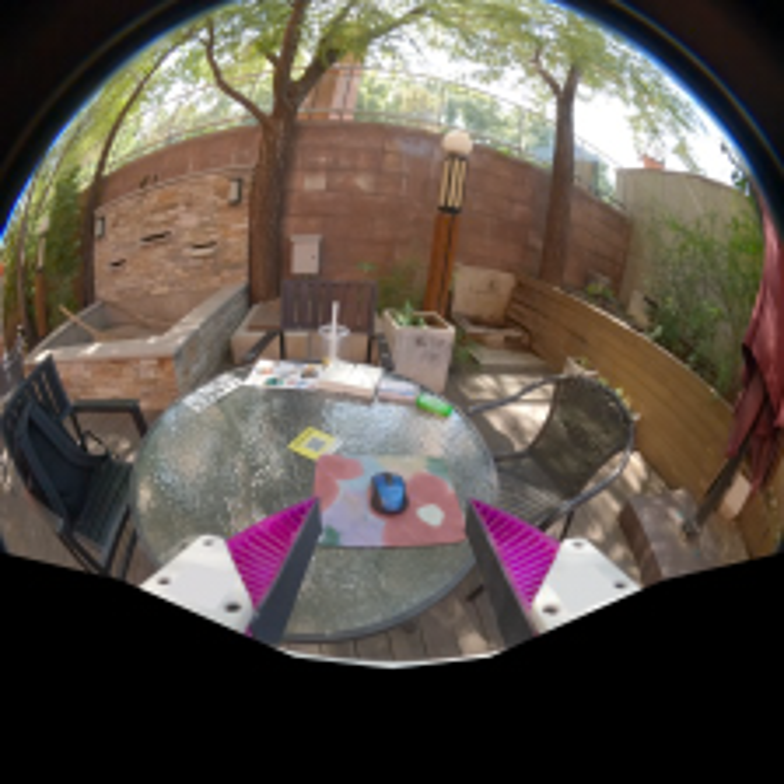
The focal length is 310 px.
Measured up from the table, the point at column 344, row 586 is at 0 centimeters.
